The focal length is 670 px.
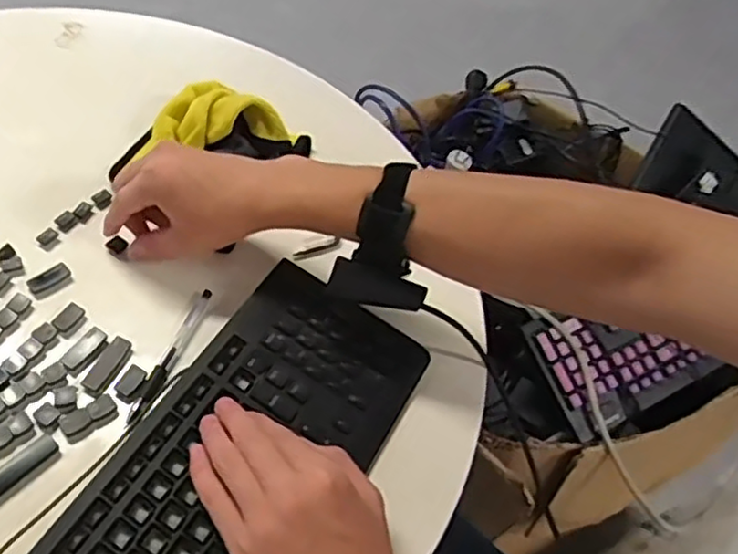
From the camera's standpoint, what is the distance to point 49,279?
1.687 ft

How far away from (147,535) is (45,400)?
0.125 metres

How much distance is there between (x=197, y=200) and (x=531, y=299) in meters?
0.246

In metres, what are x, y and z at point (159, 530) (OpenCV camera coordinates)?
(-0.134, 0.162, 0.413)

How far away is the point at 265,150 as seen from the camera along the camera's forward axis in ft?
2.099

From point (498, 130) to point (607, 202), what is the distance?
0.791 meters

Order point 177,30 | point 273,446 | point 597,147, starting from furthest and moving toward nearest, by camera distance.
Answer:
point 597,147 → point 177,30 → point 273,446

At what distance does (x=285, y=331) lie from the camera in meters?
0.521

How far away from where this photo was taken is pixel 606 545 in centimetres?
113.7

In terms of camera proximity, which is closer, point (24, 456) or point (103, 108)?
point (24, 456)

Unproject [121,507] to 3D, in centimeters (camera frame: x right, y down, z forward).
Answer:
(-15.7, 14.8, 40.9)

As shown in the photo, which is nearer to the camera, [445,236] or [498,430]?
[445,236]

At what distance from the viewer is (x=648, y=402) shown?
2.853ft

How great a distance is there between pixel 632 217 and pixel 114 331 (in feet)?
1.192

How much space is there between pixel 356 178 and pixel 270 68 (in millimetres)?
335

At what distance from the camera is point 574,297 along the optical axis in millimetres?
463

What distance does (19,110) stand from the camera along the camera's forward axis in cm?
64.0

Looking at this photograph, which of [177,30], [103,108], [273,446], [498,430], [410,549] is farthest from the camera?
[498,430]

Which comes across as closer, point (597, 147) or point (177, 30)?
point (177, 30)

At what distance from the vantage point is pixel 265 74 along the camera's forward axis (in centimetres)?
77.3

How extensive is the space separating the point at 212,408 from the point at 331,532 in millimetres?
128

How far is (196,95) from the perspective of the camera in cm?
65.4

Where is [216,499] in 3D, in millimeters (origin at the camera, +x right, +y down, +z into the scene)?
(-94, 137, 406)
